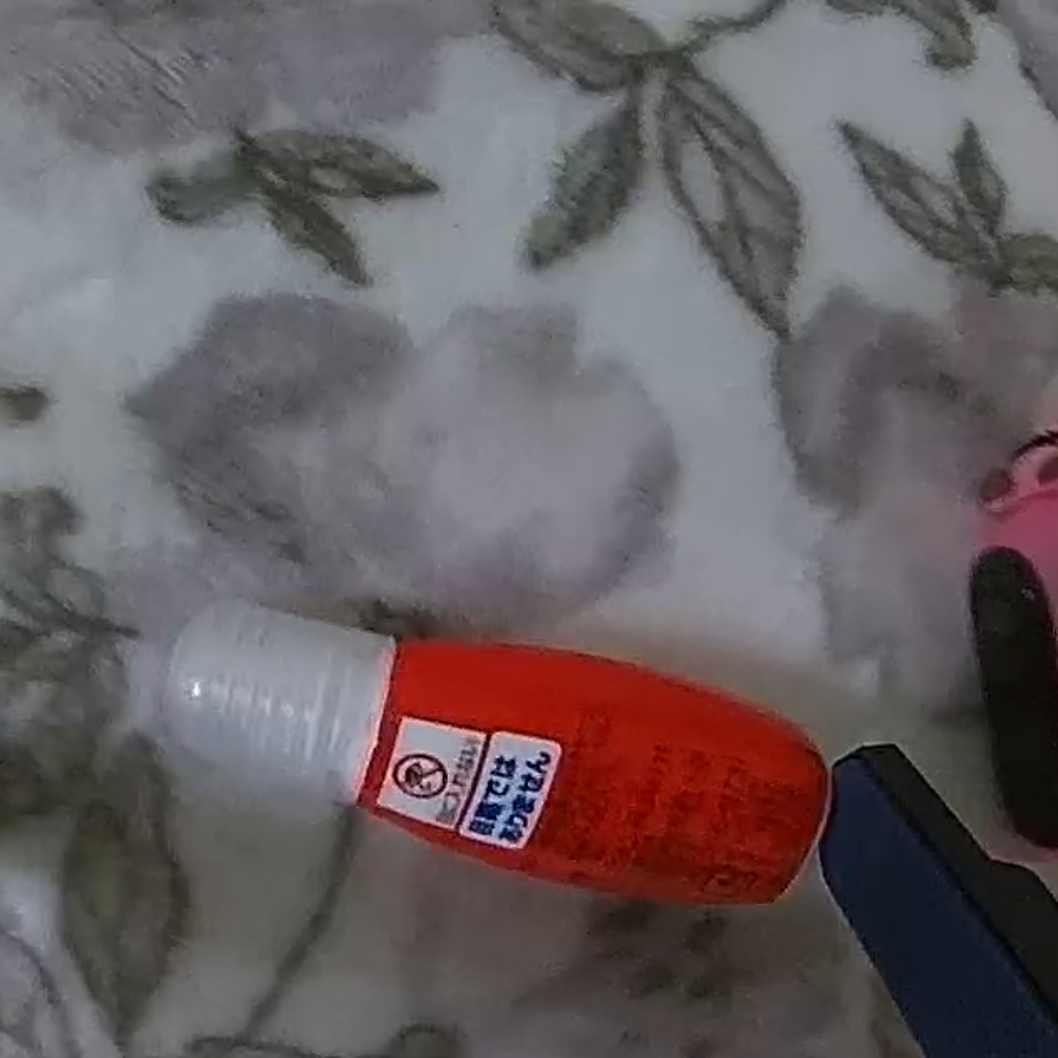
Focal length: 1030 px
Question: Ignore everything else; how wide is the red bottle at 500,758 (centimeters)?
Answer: 2.4 centimeters

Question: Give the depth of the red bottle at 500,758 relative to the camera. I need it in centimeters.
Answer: 10.4 centimeters

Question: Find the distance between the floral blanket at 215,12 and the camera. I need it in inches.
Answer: 5.3 inches

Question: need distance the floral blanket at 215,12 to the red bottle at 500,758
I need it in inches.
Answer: 4.2 inches

